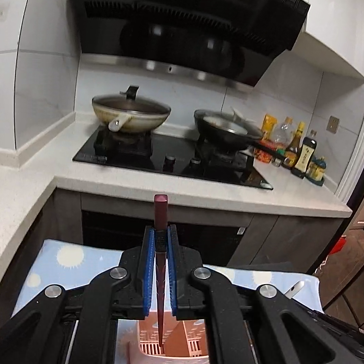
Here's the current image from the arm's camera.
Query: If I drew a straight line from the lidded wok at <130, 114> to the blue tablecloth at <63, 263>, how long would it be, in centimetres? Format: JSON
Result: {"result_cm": 51.2}
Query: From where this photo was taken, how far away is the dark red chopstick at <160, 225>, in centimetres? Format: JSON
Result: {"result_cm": 12.0}
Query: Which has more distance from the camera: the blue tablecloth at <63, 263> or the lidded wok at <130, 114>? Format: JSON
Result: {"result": "lidded wok"}
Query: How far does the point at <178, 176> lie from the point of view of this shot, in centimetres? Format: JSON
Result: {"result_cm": 72.2}
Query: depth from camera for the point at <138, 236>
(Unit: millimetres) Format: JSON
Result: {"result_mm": 715}
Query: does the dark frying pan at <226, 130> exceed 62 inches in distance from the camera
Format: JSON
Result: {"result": false}
